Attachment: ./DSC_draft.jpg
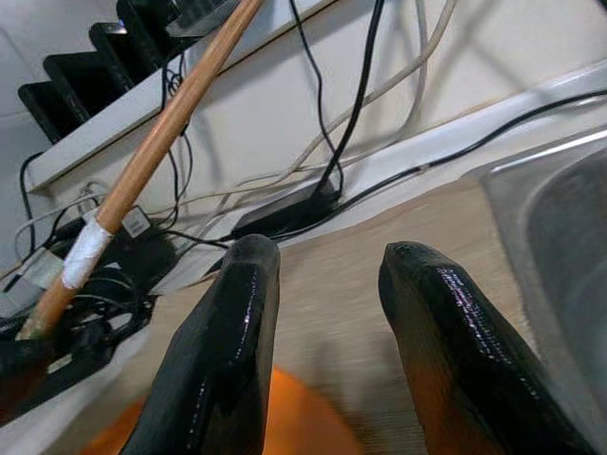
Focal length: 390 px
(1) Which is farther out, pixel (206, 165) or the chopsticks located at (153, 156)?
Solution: pixel (206, 165)
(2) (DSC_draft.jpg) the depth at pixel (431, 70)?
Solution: roughly 39.8 cm
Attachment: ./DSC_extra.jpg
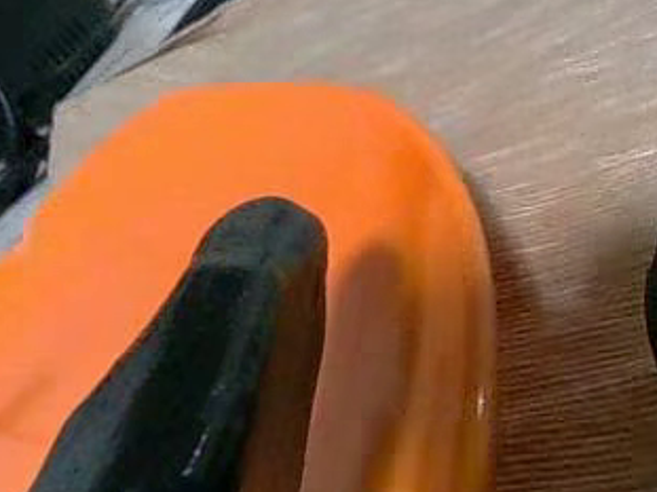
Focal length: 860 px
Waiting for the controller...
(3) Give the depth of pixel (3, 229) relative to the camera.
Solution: roughly 42.0 cm
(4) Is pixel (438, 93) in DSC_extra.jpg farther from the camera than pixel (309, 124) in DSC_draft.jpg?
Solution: no
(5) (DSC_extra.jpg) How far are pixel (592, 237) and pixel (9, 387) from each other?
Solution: roughly 16.0 cm
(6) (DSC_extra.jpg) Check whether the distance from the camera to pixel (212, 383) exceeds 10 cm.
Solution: no
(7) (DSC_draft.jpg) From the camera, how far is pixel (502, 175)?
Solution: roughly 32.5 cm
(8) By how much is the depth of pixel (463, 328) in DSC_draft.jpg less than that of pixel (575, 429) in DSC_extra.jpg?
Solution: 4.9 cm
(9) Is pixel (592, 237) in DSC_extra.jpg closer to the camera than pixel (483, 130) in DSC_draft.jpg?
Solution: yes
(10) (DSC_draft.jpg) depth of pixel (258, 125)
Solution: roughly 48.7 cm
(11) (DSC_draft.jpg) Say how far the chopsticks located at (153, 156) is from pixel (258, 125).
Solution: roughly 34.4 cm
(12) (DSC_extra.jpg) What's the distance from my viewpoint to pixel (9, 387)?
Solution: roughly 23.1 cm
